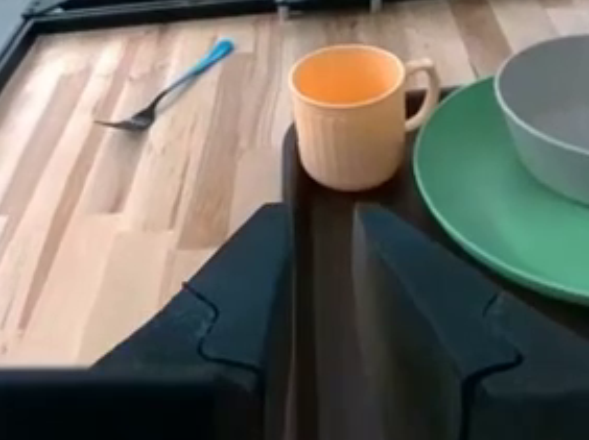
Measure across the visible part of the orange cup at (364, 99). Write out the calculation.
Physical span ≈ 11.2 cm
Edge pixels: (364, 44), (364, 188)
Span in the image = 188 - 44 = 144 px
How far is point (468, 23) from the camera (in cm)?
72.7
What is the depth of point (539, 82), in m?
0.546
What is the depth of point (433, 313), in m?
0.070
